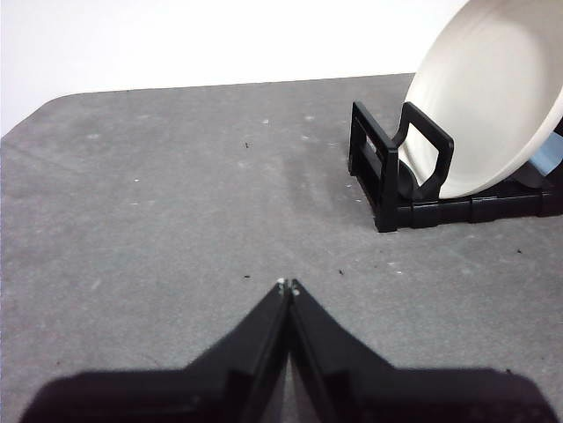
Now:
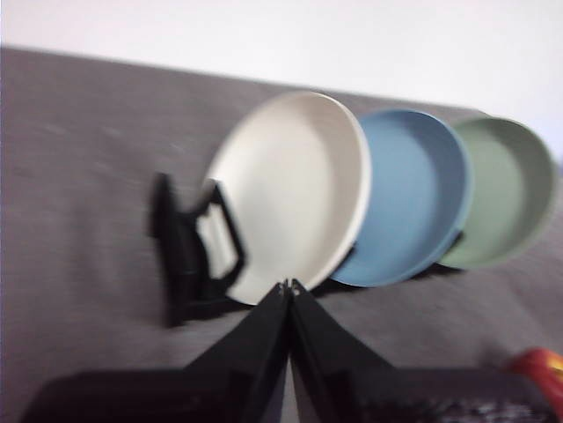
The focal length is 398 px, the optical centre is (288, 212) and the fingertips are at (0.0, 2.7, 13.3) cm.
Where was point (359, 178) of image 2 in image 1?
out of view
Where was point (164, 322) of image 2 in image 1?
[375, 229]
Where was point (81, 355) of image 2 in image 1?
[304, 245]
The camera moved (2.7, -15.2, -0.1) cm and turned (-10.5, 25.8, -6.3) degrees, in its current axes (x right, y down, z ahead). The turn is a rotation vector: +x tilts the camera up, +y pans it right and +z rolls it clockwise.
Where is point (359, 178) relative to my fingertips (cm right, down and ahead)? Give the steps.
Match in image 1: out of view, so can't triangulate
Estimated depth ≈ 32.0 cm
Right of the camera = (x - centre x) × depth / focal length = (359 - 288) × 32.0 / 398 = 5.7 cm
Down from the camera = (y - centre y) × depth / focal length = (178 - 212) × 32.0 / 398 = -2.7 cm
Offset = (right, down, depth) - fingertips = (5.7, -2.7, 32.0) - (0.0, 2.7, 13.3) = (5.7, -5.4, 18.7) cm
Between the fingers? no
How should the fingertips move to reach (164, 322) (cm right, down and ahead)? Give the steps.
Match in image 1: (375, 229)
Lens distortion: small
Corrected for the turn = (375, 229) rotated by (10.5, -25.8, 6.3) degrees = (194, 154)
Disparity in y = 154 - 322 = -168 px
Pixels from centre = 154 - 212 = -58 px
Depth = (focal length × move down - pixels from centre × move ahead) / disparity = (398 × (-15.2) - (-58) × (-0.1)) / (-168) = (-6049.6 - 5.8) / (-168) = -6055.4 / (-168) = 36.0 cm
Right of the camera = (x - centre x) × depth / focal length = (164 - 288) × 36.0 / 398 = -11.2 cm
Down from the camera = (y - centre y) × depth / focal length = (322 - 212) × 36.0 / 398 = 9.9 cm
Offset = (right, down, depth) - fingertips = (-11.2, 9.9, 36.0) - (0.0, 2.7, 13.3) = (-11.2, 7.2, 22.7) cm
Between the fingers? no
